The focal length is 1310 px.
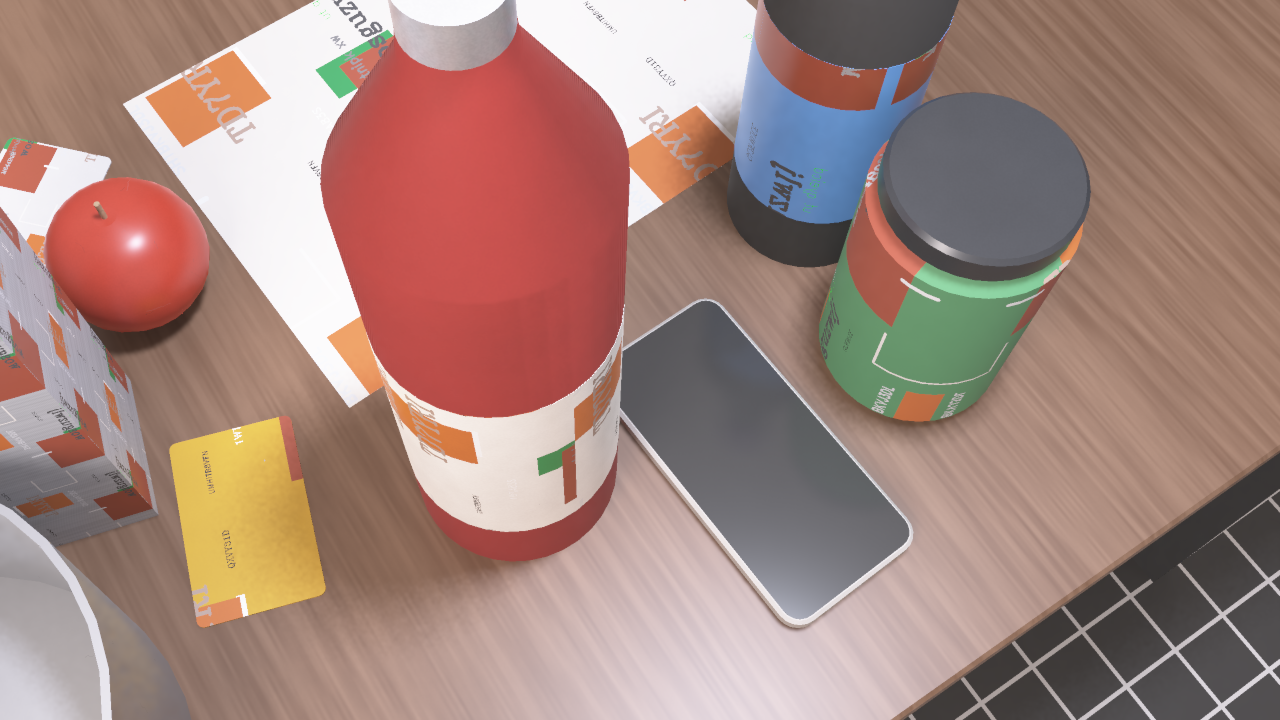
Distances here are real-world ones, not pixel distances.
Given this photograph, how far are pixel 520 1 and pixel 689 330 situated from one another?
218 mm

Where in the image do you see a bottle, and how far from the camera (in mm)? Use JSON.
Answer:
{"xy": [488, 270], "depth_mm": 350}

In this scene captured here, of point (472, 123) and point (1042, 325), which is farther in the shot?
point (1042, 325)

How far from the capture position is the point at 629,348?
60.2 centimetres

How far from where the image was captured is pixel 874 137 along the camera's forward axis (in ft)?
1.78

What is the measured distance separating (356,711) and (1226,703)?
35.39 inches

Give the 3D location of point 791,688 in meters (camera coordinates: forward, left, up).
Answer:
(0.545, -0.063, -0.136)

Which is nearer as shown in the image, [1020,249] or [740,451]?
[1020,249]

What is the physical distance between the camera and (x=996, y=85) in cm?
68.5

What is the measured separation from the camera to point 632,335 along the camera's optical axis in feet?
2.02

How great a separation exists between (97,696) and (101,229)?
193 millimetres

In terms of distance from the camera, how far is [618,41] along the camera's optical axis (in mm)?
689

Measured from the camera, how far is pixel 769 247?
62.7 centimetres

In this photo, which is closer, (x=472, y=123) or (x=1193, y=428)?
(x=472, y=123)

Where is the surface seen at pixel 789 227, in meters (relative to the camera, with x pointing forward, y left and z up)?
(0.605, -0.069, 0.061)

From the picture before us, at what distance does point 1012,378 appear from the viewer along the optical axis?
2.004 ft

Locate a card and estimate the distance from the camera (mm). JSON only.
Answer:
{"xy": [245, 521], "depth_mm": 568}

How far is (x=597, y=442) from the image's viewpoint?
1.612 ft

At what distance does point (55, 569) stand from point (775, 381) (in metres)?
0.31
